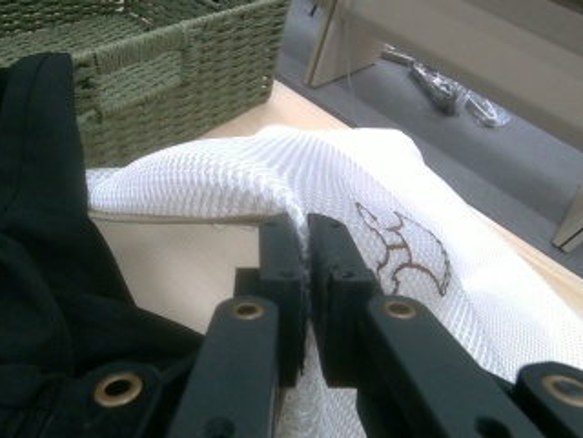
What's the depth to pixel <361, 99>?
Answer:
6.3 ft.
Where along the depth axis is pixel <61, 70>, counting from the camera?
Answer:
0.7 ft.
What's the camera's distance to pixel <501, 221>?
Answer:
5.2 ft.
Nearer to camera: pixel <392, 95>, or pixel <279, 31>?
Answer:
Pixel <279, 31>.
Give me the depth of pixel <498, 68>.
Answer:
4.5 ft.
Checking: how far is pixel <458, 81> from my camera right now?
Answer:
4.8 ft.
